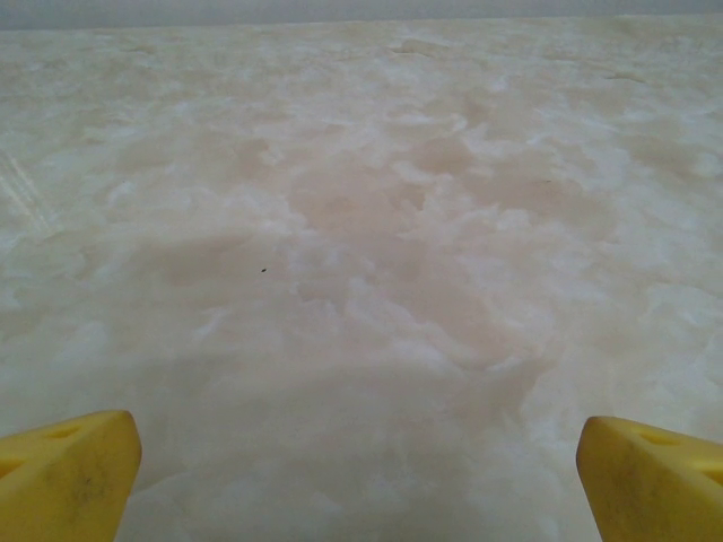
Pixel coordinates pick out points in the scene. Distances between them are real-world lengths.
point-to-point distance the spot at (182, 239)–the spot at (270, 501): 12.8 centimeters.
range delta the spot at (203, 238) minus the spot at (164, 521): 7.8 centimeters.
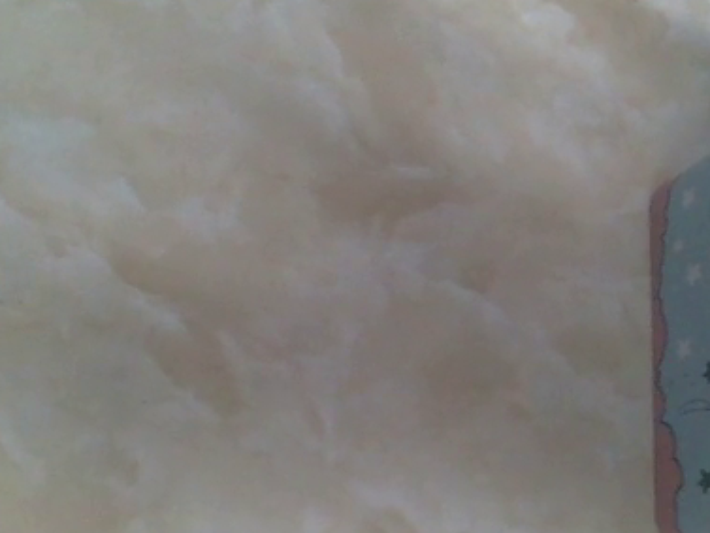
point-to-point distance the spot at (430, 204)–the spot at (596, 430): 8.4 centimeters.
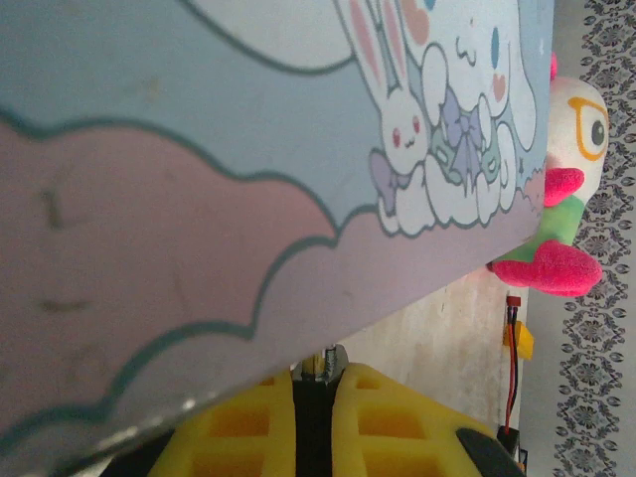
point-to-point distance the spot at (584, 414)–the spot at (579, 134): 43.3 centimeters.
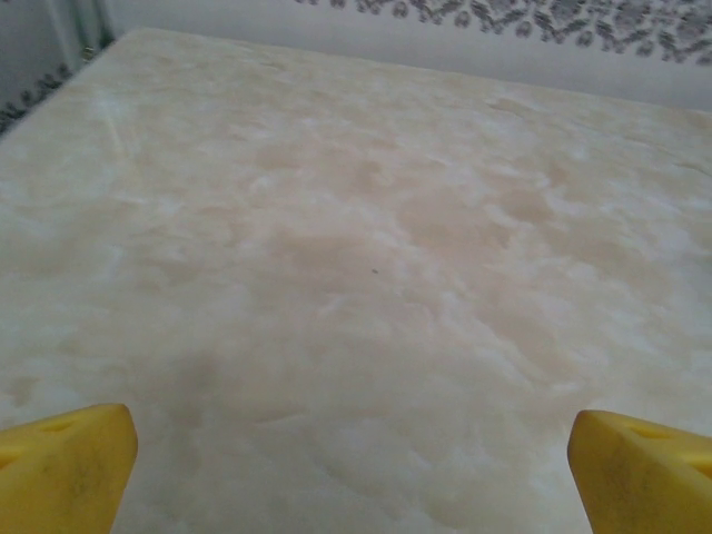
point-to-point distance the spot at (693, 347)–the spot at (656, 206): 12.8 centimeters.
